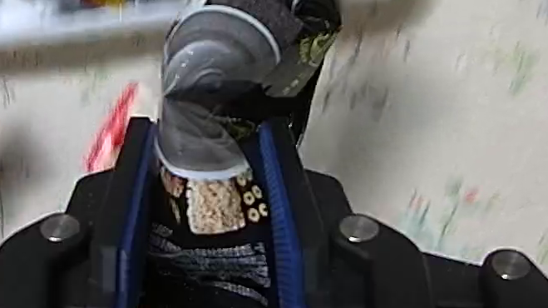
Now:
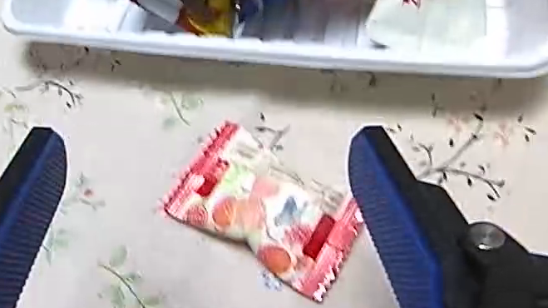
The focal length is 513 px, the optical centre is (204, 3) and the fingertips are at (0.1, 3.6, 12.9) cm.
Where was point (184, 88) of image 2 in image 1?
[97, 64]
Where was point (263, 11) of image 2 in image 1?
out of view
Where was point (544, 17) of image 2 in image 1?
out of view
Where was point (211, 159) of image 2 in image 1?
[120, 119]
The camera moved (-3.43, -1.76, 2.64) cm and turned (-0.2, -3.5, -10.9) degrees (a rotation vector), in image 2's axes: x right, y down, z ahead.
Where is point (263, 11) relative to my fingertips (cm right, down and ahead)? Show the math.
Same point in image 1: out of view, so can't triangulate
Estimated depth ≈ 23.4 cm
Right of the camera = (x - centre x) * depth / focal length = (263 - 204) * 23.4 / 513 = 2.7 cm
Down from the camera = (y - centre y) * depth / focal length = (11 - 3) * 23.4 / 513 = 0.4 cm
From the fingertips = (right, down, depth) - fingertips = (2.7, 0.4, 23.4) - (0.1, 3.6, 12.9) = (2.6, -3.2, 10.5) cm
Would closing now pinch that exact spot? no
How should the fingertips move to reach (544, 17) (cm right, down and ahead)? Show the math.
Same point in image 1: out of view, so can't triangulate
Estimated depth ≈ 16.6 cm
Right of the camera ≈ 13.1 cm
Down from the camera ≈ 0.5 cm
From the fingertips = (right, down, depth) - fingertips = (13.1, 0.5, 16.6) - (0.1, 3.6, 12.9) = (13.0, -3.1, 3.7) cm
Would closing now pinch that exact spot? no
